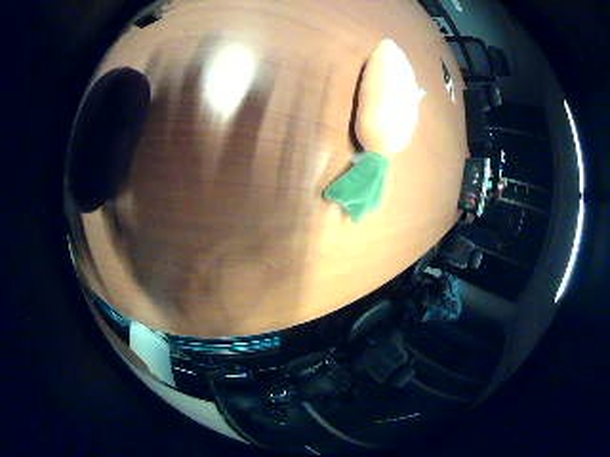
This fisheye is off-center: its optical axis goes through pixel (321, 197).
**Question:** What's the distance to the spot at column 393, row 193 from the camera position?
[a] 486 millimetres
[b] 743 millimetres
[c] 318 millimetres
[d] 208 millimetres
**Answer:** d

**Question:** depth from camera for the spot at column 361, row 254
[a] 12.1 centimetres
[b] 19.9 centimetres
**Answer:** b

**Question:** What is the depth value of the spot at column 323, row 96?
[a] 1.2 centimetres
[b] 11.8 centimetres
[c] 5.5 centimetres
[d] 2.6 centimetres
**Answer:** b

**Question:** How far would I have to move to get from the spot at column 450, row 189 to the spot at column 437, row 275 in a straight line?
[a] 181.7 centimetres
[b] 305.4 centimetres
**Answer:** a

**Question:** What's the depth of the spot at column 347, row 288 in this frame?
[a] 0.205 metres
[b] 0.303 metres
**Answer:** a

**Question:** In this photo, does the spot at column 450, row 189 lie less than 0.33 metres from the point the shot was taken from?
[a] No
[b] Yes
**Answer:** a

